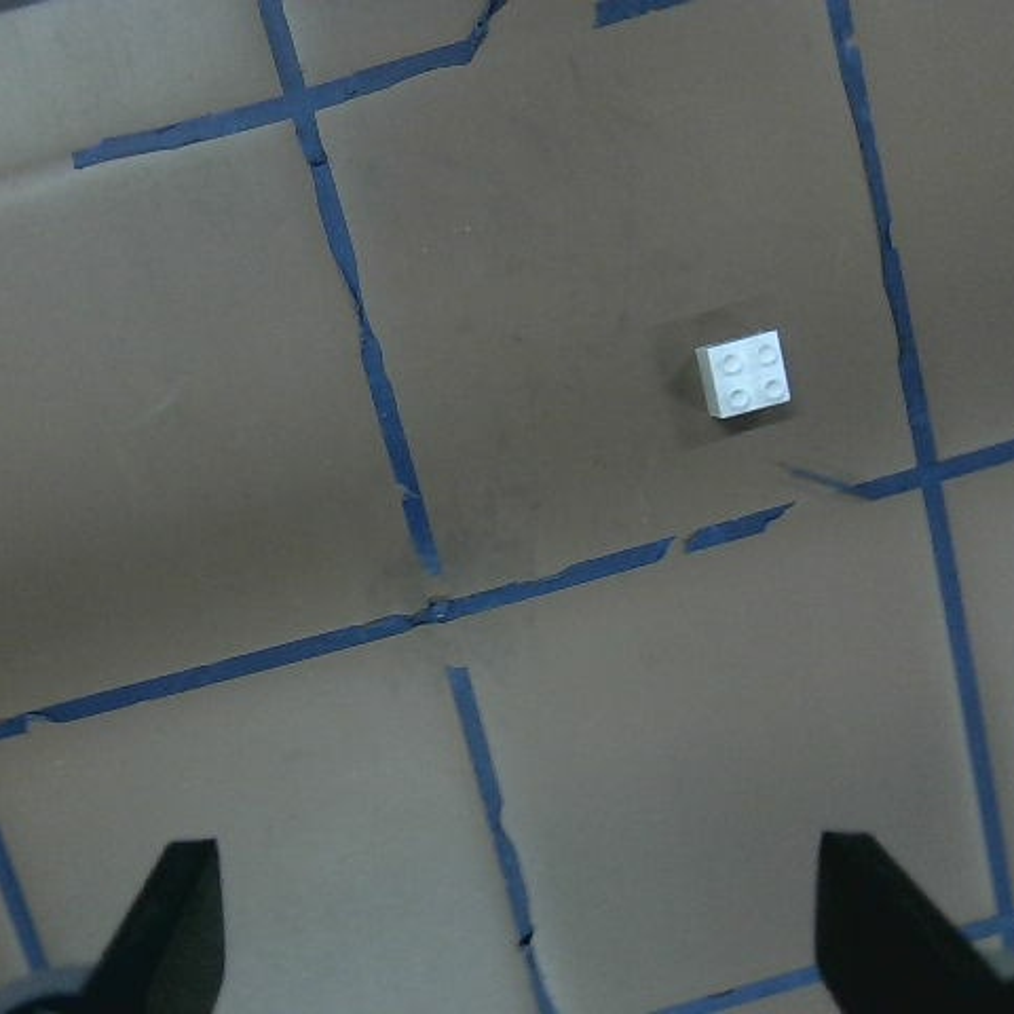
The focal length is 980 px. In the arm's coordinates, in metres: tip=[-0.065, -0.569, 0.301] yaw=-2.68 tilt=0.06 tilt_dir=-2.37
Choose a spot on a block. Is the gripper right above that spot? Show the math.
Block: at (744, 379)
Spot straight below the gripper: (434, 569)
Gap right in the image ≈ 0.138 m
Gap up in the image ≈ 0.086 m
Image right, in the arm's axes = (cos(yaw), sin(yaw)) = (cos(-2.68), sin(-2.68)) = (-0.895, -0.445)
Image up, in the arm's axes = (-sin(yaw), cos(yaw)) = (0.445, -0.895)
Move = gap right × image right + gap up × image up = 0.138 × (-0.895, -0.445) + 0.086 × (0.445, -0.895) = (-0.085, -0.138) m
Target = tip + move = (-0.065, -0.569) + (-0.085, -0.138) = (-0.150, -0.707) m
Length of the move = √((-0.085)² + (-0.138)²) = 0.162 m
Lined up (within 0.02 m)? 0.162 ≥ 0.02, so no
